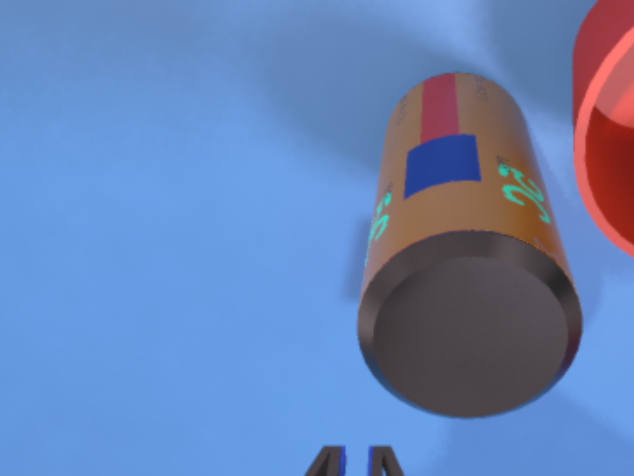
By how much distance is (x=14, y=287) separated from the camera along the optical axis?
0.352 m

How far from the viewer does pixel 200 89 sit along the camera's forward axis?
0.300m

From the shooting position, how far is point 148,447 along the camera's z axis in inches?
15.23

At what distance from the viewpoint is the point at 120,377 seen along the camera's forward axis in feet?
1.209

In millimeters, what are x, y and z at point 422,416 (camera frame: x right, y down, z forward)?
(49, 83, 358)

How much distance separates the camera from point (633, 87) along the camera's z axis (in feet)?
0.897

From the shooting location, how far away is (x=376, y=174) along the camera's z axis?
30.6 cm

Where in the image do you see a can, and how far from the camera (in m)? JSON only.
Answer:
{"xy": [464, 257], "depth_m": 0.167}

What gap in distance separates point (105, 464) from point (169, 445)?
37 millimetres

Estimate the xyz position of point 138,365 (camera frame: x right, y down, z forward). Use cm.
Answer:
(-8.0, 5.8, 36.4)

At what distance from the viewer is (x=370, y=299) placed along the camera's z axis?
17.8cm

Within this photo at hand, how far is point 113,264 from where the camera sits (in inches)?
13.41
